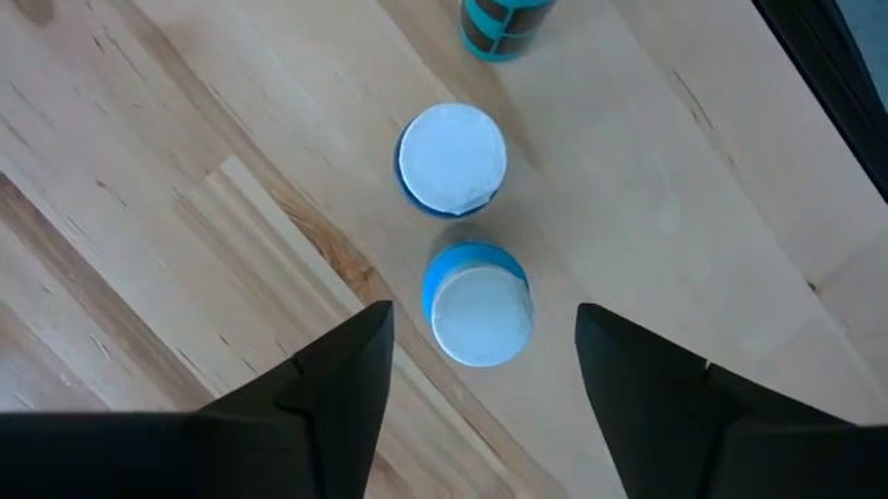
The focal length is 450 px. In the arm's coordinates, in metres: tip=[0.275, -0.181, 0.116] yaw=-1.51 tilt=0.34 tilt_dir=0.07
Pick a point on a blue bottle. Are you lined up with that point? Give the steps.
Blue bottle: at (497, 21)
Going straight down, the gripper lands at: (485, 326)
Error right in the picture: about 0.008 m
Error up in the picture: about 0.101 m
Picture right, in the arm's axes = (cos(yaw), sin(yaw)) = (cos(-1.51), sin(-1.51)) = (0.061, -0.998)
Picture up, in the arm's axes = (-sin(yaw), cos(yaw)) = (0.998, 0.061)
Move = error right * picture right + error up * picture up = 0.008 * (0.061, -0.998) + 0.101 * (0.998, 0.061) = (0.101, -0.002) m
New position = tip + move = (0.275, -0.181) + (0.101, -0.002) = (0.376, -0.183) m
Distance to move = sqrt(0.101^2 + (-0.002)^2) = 0.101 m
Lined up (within 0.02 m)? 0.101 >= 0.02, so no
